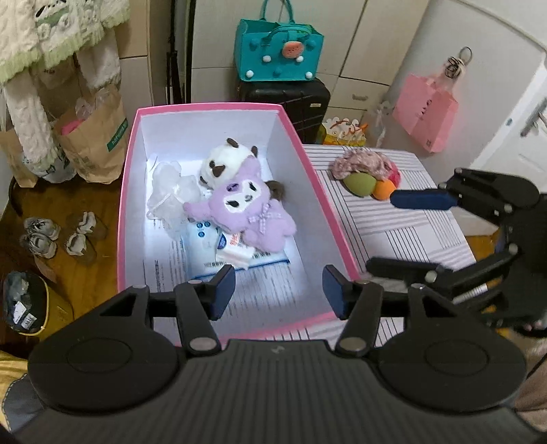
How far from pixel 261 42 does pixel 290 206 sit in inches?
25.00

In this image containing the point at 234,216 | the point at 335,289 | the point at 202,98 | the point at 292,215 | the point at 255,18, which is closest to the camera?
the point at 335,289

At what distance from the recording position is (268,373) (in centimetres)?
4.7

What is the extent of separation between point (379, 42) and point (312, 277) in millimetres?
1151

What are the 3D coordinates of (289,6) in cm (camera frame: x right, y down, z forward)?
(5.1, -75.6, 72.0)

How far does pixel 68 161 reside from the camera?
0.78m

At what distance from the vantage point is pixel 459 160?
82.1cm

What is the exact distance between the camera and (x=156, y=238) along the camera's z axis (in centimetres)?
29.5

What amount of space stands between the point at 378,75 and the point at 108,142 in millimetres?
1266

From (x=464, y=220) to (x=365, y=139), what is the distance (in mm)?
747

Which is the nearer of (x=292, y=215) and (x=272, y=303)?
(x=272, y=303)

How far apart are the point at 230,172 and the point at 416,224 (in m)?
0.34

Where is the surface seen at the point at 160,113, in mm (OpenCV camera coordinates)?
(-150, -127, 292)

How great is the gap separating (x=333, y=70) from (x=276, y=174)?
91.9 centimetres

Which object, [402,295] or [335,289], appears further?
[335,289]

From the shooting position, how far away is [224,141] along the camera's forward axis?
361mm

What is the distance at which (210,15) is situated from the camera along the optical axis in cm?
68.5

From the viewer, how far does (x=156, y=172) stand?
0.994ft

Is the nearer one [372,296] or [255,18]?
[372,296]

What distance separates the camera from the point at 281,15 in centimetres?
75.2

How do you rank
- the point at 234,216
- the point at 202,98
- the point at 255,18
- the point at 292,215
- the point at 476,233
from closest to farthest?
the point at 234,216
the point at 292,215
the point at 255,18
the point at 202,98
the point at 476,233

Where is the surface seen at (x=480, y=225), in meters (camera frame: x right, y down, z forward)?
(1.321, 0.094, 1.249)

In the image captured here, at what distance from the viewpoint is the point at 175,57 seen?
3.204 feet
